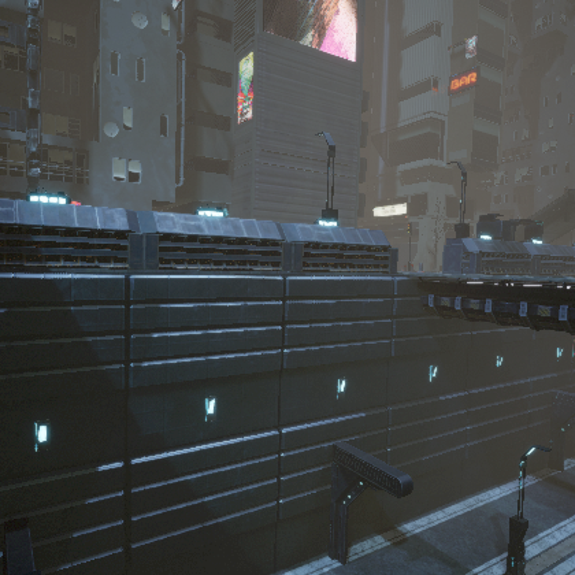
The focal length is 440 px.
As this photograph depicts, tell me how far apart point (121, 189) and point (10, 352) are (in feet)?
51.4

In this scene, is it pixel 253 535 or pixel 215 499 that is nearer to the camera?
pixel 215 499

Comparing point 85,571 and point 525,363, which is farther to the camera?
point 525,363

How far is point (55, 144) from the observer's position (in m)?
22.8

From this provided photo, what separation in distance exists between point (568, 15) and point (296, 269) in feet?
208

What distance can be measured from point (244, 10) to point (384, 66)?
32.6 m

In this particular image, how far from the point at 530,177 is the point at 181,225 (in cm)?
6175

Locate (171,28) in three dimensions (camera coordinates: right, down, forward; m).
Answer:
(-7.18, -15.84, 26.26)

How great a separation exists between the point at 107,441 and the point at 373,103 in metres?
55.8

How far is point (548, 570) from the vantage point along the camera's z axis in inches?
762

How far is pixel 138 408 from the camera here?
13895 millimetres

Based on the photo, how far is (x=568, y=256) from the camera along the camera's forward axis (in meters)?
30.5

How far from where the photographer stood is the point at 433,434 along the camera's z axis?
75.1ft

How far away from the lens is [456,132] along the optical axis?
52.2 m

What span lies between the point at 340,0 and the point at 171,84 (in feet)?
58.5

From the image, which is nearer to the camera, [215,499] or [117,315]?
[117,315]

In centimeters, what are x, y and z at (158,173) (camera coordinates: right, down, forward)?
(-804, -701, 2624)

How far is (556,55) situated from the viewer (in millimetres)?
60580

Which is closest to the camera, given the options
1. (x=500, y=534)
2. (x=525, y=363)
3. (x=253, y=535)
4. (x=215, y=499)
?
(x=215, y=499)

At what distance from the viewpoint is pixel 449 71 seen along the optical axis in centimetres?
5274

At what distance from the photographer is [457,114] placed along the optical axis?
52024mm

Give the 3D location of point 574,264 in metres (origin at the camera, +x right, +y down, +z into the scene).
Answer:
(18.87, -1.49, 31.38)

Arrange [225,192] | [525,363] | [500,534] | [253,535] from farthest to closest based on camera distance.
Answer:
[225,192] > [525,363] > [500,534] > [253,535]
